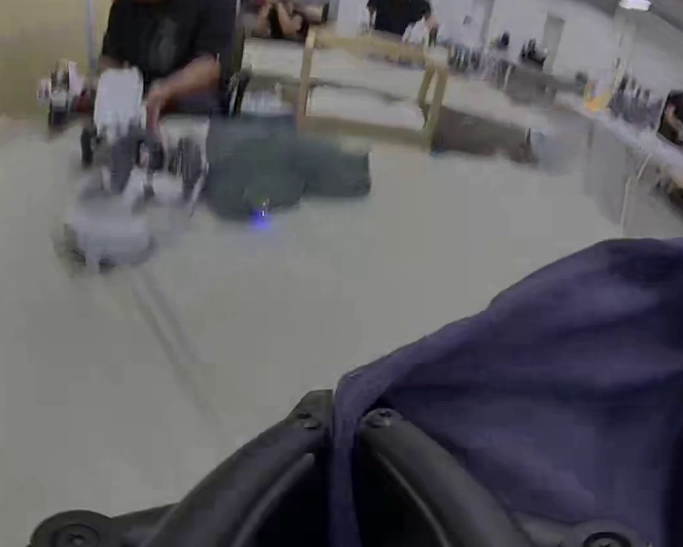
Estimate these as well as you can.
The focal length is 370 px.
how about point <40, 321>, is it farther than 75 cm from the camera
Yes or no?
No
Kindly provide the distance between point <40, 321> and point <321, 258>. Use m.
0.44 m
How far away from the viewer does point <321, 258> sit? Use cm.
61 cm
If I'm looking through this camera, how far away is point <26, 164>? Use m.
0.72 m
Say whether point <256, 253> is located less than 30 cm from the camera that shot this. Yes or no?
No
